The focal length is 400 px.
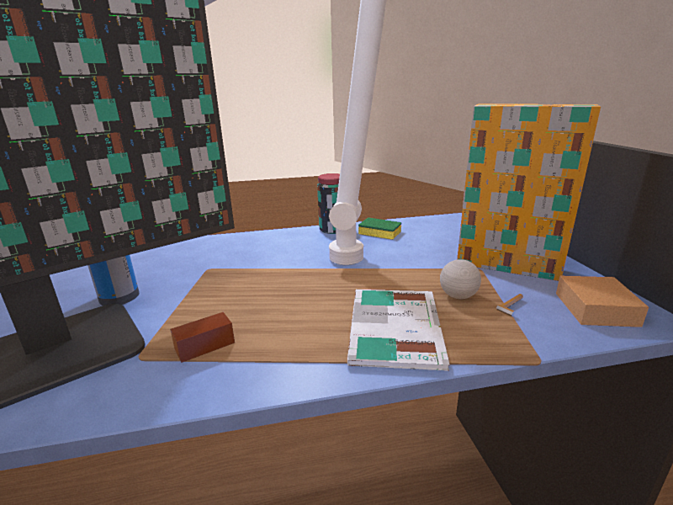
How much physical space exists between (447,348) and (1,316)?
723mm

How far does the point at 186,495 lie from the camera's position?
1.185 metres

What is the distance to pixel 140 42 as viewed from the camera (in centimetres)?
51.5

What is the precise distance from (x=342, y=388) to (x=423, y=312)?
0.198 metres

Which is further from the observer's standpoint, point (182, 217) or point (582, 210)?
point (582, 210)

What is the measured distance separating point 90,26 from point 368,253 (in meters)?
0.599

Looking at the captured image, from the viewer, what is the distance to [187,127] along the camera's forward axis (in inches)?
22.94

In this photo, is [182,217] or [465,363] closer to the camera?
[465,363]

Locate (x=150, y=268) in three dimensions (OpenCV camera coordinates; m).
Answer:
(-0.387, 0.032, 0.822)

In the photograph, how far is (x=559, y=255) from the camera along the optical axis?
2.335 ft

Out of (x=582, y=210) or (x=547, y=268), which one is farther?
(x=582, y=210)

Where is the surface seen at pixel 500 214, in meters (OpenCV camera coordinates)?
(0.303, -0.071, 0.730)

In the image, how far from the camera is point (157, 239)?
604 mm

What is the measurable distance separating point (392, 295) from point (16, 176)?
1.787ft

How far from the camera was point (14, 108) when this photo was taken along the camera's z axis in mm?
457

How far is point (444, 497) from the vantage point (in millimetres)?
1161

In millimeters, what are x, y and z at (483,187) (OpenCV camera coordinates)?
(270, -120, 726)

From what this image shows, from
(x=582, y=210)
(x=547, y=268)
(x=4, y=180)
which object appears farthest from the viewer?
(x=582, y=210)

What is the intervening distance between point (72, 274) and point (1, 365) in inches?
12.03

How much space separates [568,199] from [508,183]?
9.8cm

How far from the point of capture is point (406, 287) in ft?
2.348

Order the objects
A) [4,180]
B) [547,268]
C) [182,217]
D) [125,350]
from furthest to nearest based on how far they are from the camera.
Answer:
[547,268]
[182,217]
[125,350]
[4,180]

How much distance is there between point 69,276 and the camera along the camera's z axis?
795mm
